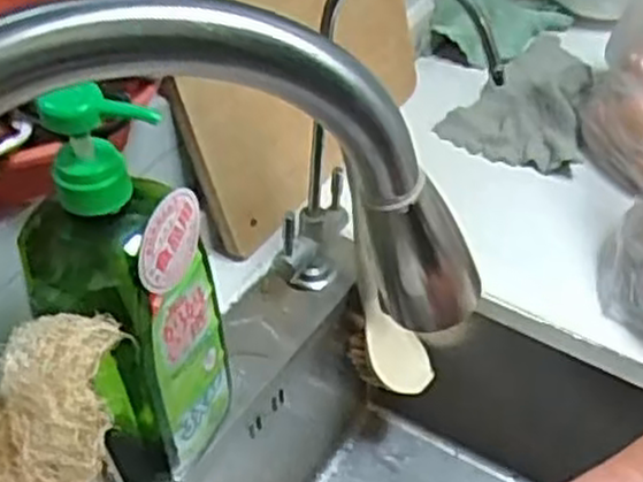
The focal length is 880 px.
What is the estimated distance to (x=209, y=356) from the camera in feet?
1.892

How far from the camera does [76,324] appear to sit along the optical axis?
1.293ft

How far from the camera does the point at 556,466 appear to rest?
30.51 inches

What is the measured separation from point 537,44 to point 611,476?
2.175 feet

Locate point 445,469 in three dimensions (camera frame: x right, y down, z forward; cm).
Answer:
(12.2, 22.1, 82.3)

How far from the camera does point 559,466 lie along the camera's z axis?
0.772 metres

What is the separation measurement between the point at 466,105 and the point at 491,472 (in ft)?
1.216

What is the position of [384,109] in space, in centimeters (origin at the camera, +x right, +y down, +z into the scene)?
(2.8, -5.3, 36.2)

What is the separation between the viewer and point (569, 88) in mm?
896

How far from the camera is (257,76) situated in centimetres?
33.3

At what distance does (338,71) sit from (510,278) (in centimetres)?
51.7

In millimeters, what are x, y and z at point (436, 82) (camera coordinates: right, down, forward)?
(126, -166, 935)

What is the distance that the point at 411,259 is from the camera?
0.430m

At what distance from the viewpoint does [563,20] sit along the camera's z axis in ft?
3.286

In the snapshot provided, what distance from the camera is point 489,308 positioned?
71.7 centimetres
